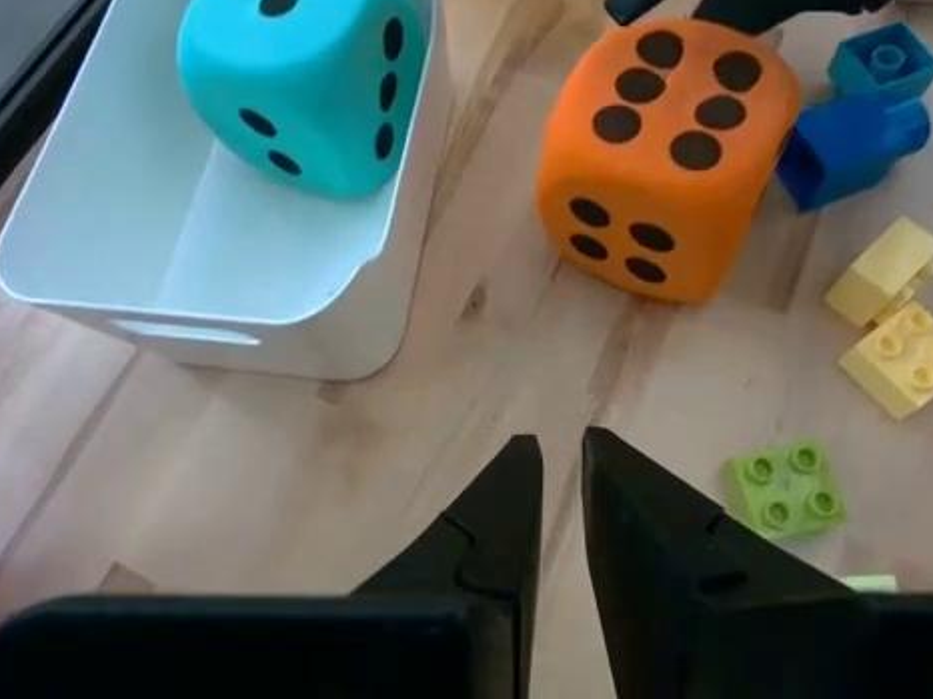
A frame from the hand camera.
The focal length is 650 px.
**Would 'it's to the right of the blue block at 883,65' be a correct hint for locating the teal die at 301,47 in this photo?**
no

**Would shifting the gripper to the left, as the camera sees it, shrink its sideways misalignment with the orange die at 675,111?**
no

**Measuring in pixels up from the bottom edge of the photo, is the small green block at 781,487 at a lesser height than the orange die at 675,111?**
yes

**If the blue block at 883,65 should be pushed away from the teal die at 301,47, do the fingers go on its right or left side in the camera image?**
left

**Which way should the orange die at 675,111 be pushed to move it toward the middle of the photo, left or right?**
left

